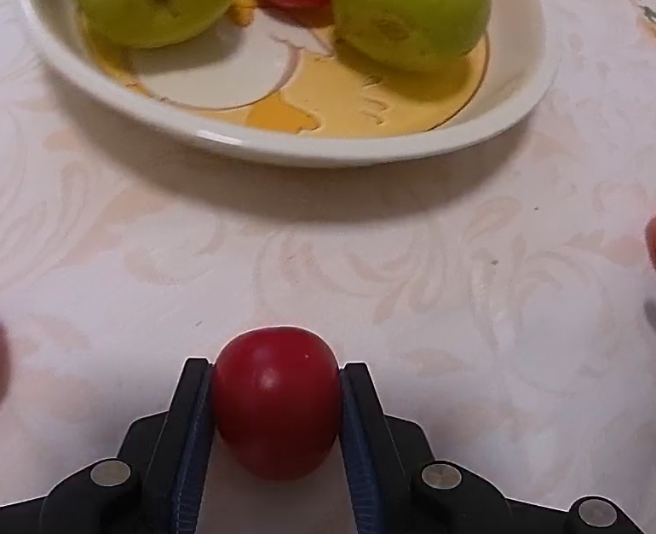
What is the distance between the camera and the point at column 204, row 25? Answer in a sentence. Seen from the camera, the point at column 204, row 25 lies at a depth of 14.6 cm.
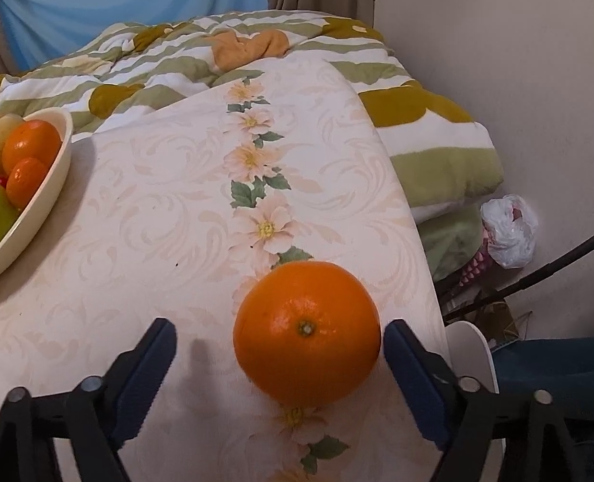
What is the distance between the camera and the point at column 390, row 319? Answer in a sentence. Seen from the camera, the point at column 390, row 319 lies at a depth of 13.2 cm.
